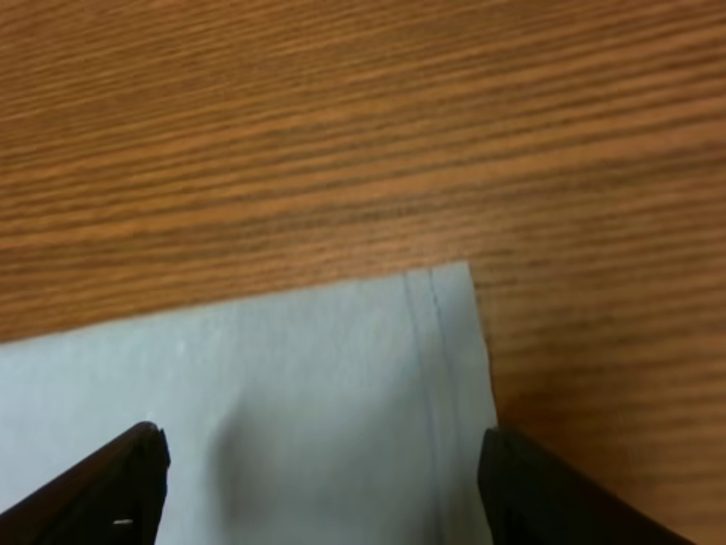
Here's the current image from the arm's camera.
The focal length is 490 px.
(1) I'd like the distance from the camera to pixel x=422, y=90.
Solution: It's roughly 13.4 cm from the lens.
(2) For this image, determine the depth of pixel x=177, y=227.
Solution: The camera is 13.6 cm from pixel x=177, y=227.
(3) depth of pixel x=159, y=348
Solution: 12.8 cm or so.
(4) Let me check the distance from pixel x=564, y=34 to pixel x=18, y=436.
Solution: Close to 18.3 cm.
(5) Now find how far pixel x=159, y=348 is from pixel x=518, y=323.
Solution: Somewhere around 9.2 cm.
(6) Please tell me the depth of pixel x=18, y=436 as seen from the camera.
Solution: I'd say 12.8 cm.
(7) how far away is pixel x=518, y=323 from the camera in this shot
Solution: Pixel x=518, y=323 sits about 11.7 cm away.
